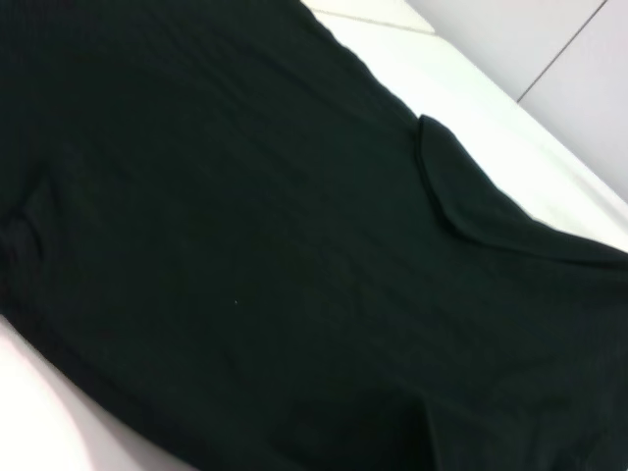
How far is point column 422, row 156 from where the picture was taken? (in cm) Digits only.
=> 53.0
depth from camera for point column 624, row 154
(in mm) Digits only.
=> 869
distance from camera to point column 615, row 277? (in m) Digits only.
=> 0.530
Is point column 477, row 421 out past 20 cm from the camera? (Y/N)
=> Y
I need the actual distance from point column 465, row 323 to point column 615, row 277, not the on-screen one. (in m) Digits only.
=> 0.218
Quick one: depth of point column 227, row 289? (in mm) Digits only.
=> 302
